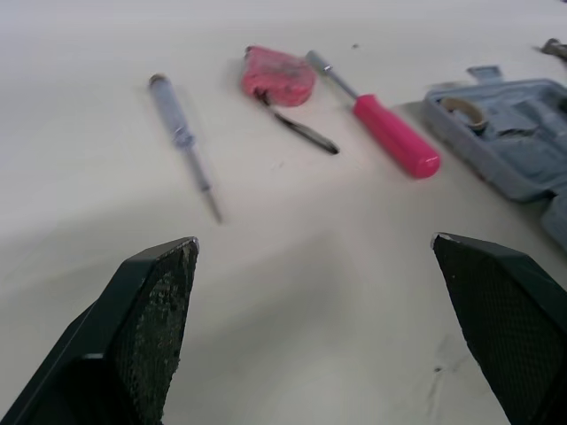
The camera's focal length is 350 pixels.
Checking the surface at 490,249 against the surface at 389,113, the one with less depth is the surface at 490,249.
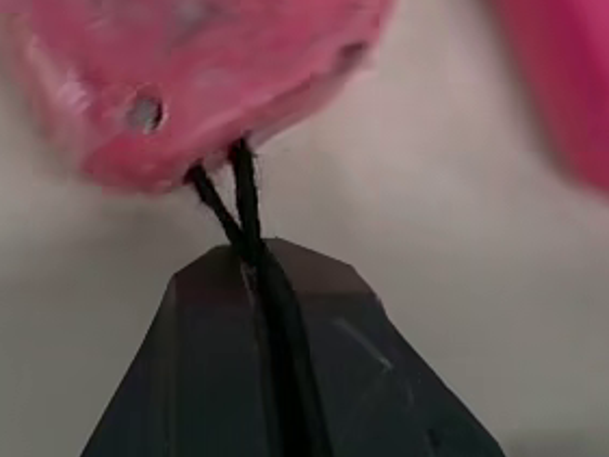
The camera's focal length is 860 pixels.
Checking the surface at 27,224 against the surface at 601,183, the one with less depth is the surface at 27,224.
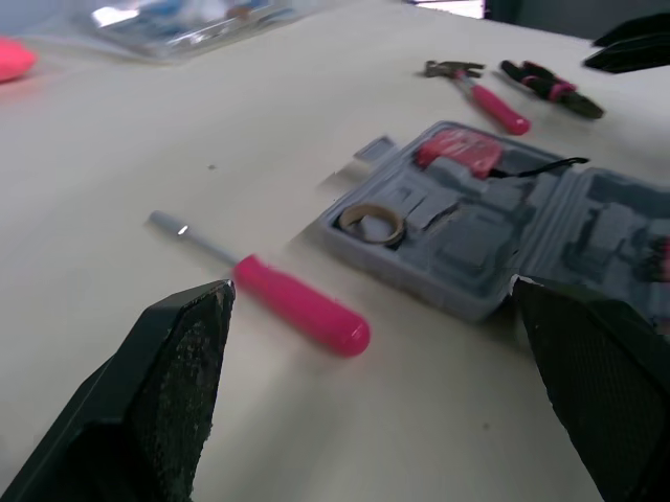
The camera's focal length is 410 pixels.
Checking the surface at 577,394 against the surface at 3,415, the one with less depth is the surface at 577,394.
